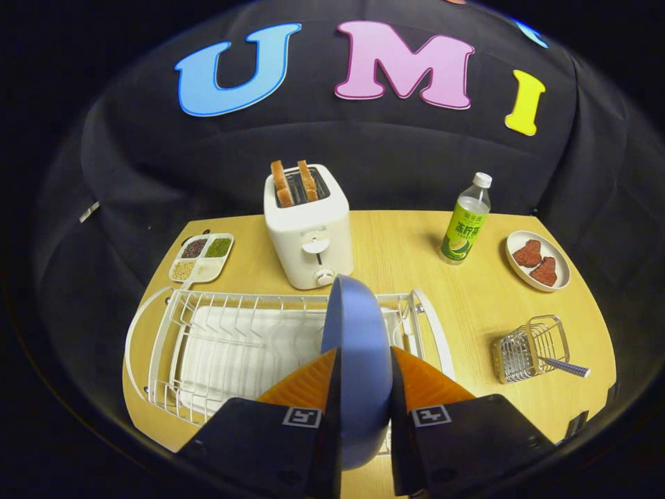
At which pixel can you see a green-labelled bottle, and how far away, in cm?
[466,220], 32.8 cm

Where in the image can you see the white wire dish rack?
(222, 339)

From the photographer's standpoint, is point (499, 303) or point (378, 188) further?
point (378, 188)

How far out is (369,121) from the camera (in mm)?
439

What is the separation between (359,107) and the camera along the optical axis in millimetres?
412

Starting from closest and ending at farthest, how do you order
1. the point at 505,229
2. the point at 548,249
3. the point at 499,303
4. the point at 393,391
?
the point at 393,391 → the point at 499,303 → the point at 548,249 → the point at 505,229

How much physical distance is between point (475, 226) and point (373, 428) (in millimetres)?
369

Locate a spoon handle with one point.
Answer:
(565, 366)

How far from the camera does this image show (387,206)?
0.626 meters

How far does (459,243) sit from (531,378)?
31.7 centimetres

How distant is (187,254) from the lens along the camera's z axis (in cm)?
45.4

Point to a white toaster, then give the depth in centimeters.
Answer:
(309, 232), 29.5 centimeters

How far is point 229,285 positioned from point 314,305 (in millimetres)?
181

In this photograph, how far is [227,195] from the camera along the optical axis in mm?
573

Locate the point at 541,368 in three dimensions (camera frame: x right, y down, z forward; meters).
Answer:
(0.247, 0.167, 0.145)

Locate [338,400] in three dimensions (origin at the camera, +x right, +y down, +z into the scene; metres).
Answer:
(-0.001, 0.074, 0.077)

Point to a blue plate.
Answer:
[359,346]

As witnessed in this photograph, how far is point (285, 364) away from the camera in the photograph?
27.9cm

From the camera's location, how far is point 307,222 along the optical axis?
0.289 meters

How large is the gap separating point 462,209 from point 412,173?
27.3 centimetres

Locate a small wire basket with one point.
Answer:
(530,348)

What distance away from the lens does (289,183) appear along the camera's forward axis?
0.373 metres

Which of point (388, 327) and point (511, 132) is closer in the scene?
point (388, 327)
